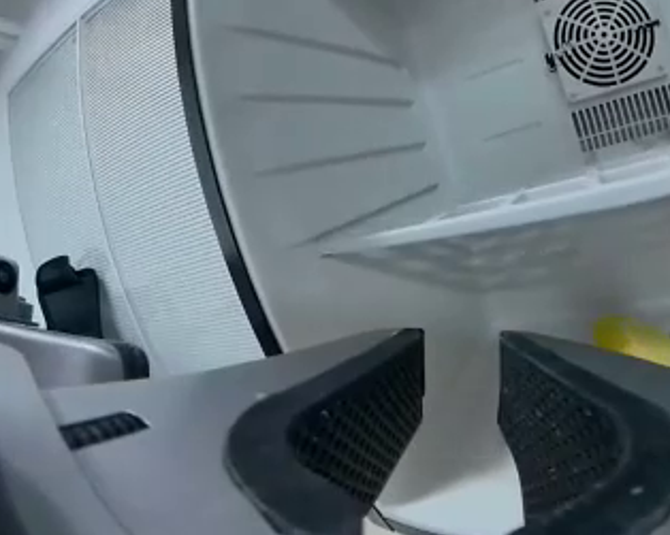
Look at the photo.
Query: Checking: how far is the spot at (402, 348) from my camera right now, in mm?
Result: 101 mm
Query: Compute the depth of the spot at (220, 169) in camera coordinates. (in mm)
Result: 156 mm
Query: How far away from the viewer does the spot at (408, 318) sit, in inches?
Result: 9.0 in
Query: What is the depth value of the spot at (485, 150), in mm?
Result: 248 mm
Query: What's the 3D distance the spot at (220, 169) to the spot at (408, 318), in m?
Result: 0.152 m
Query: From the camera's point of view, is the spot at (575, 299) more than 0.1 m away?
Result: yes
